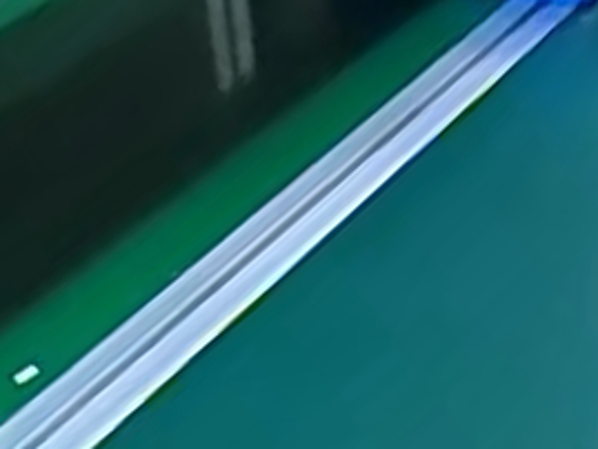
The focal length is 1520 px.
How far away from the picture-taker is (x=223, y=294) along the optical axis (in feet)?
2.339

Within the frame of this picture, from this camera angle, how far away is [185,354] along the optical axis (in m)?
0.665

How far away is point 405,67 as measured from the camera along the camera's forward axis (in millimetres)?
916

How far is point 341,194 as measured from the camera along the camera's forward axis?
771 mm

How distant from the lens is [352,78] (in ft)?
3.051

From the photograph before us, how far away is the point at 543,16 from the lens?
2.887 ft

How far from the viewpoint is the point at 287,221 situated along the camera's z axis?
2.495 feet

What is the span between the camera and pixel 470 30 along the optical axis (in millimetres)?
901

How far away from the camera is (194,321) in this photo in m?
0.694
